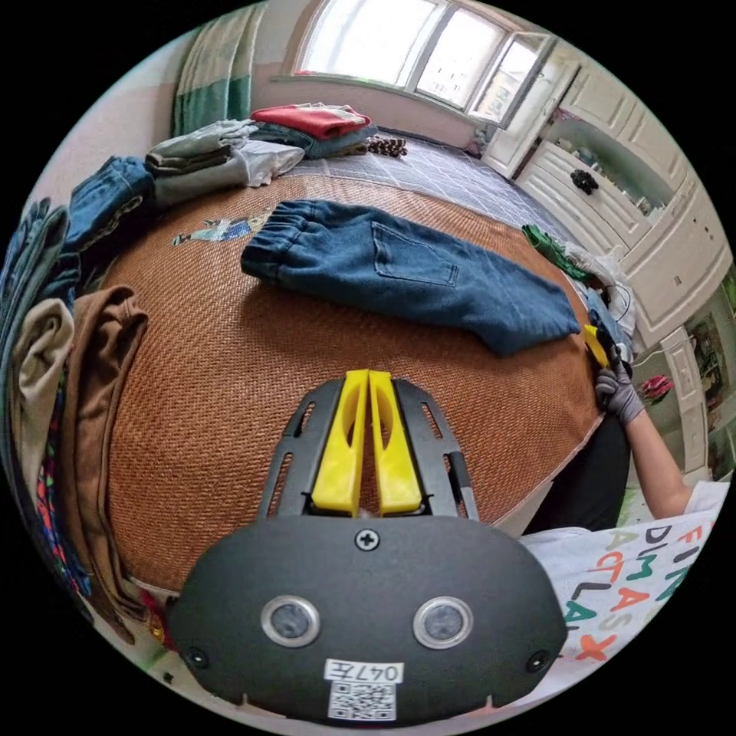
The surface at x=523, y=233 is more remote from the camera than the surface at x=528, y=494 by 45 centimeters.
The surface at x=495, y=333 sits 26 centimeters from the camera.
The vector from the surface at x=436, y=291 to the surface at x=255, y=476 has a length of 27 centimeters.
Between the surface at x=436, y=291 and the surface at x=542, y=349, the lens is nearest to the surface at x=436, y=291.
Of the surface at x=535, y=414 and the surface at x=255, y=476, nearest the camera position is the surface at x=255, y=476.
